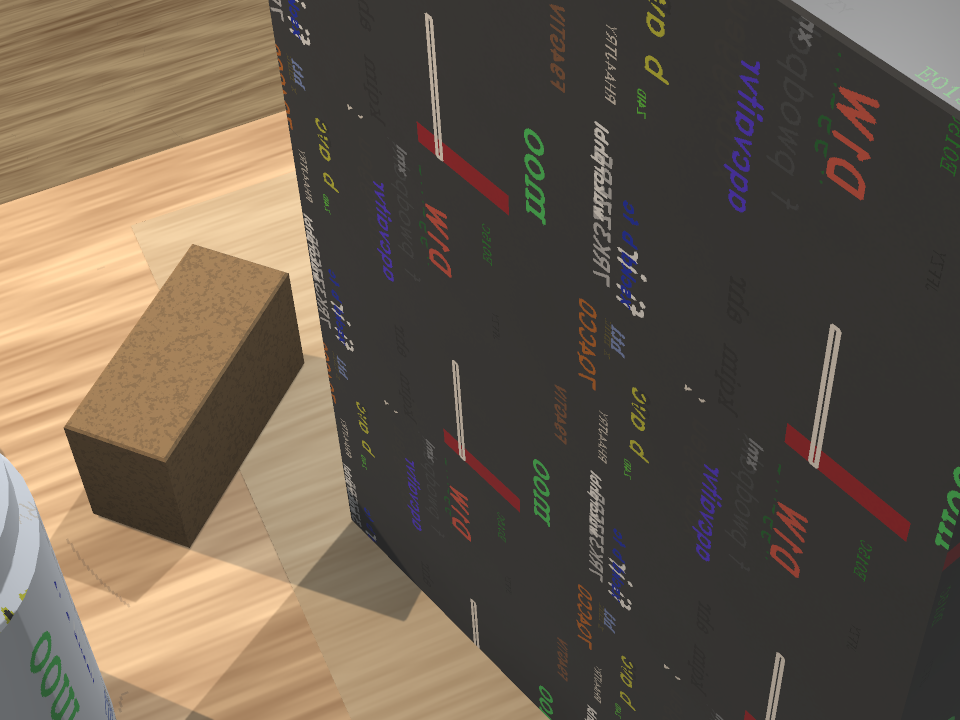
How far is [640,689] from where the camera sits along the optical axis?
18.80 inches

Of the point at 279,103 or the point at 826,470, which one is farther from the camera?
the point at 279,103

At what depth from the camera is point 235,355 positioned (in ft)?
1.895

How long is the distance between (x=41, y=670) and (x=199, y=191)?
25.8cm

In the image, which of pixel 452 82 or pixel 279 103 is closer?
pixel 452 82

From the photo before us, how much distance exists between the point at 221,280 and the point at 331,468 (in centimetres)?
7.0

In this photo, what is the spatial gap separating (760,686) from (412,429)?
13.0cm

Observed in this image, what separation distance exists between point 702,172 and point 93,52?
6.314 ft

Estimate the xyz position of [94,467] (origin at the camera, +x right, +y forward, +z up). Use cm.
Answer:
(-11.7, 57.4, -3.3)

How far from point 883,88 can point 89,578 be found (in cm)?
37.2

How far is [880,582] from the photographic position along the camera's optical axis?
354mm

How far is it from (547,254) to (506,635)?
0.178 m

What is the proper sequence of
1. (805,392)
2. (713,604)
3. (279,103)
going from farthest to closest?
(279,103), (713,604), (805,392)

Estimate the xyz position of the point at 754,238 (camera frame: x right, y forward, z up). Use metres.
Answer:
(0.047, 0.324, 0.021)

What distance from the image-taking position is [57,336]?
64.6 centimetres

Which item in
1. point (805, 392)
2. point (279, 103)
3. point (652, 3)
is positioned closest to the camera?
point (652, 3)

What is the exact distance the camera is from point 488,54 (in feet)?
1.191

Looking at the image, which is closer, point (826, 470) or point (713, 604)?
point (826, 470)

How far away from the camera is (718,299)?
345 millimetres

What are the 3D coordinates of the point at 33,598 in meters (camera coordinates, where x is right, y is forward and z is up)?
(-0.108, 0.457, -0.058)

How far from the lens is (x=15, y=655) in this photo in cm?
45.5

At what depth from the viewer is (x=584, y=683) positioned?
0.507m

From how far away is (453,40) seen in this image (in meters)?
0.371
